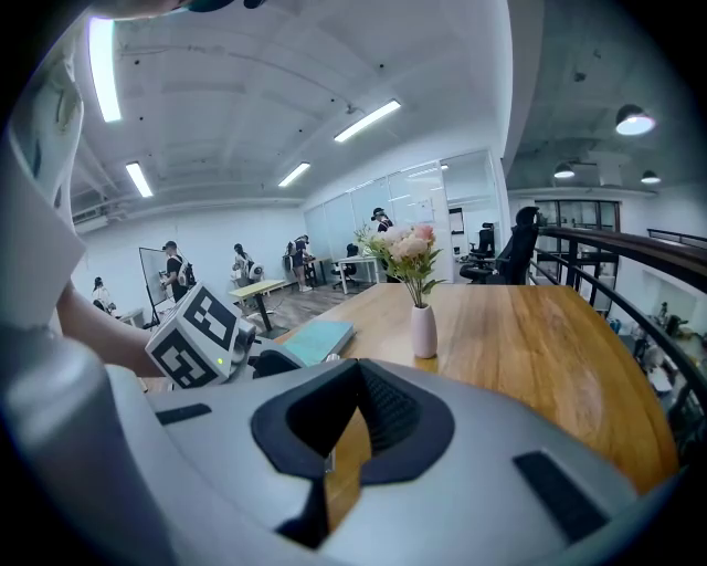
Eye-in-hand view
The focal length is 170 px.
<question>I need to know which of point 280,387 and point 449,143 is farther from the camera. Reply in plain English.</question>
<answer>Seen from the camera, of point 280,387 and point 449,143 the further one is point 449,143.</answer>
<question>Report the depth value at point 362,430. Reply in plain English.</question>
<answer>The distance between the lens and point 362,430 is 212 millimetres.</answer>
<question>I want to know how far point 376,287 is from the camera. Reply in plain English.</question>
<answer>From the lens, point 376,287 is about 936 millimetres away.</answer>
